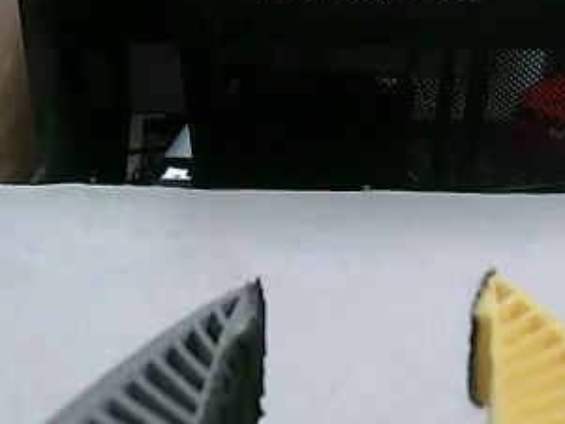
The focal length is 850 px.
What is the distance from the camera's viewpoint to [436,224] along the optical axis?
0.46 m

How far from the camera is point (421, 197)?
1.582ft

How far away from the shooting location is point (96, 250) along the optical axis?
1.415ft

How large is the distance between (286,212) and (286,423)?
15.8cm

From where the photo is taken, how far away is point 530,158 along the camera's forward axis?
0.66 m

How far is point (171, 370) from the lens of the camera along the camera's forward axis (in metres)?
0.10

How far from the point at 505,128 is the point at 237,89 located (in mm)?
209

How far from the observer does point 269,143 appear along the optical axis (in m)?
0.68

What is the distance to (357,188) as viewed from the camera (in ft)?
2.26

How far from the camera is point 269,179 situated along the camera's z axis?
701 millimetres

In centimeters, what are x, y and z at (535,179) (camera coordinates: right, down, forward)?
(20.5, -2.6, 67.3)

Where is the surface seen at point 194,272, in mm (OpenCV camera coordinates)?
(-42, 29, 416)

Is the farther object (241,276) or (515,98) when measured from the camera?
(515,98)

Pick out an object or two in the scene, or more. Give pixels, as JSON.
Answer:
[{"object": "black mesh chair", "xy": [519, 12]}]

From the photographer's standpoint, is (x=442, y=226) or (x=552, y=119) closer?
(x=442, y=226)

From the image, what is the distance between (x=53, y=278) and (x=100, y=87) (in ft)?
4.76

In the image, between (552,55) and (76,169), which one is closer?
(552,55)

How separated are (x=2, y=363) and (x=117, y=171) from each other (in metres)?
1.54
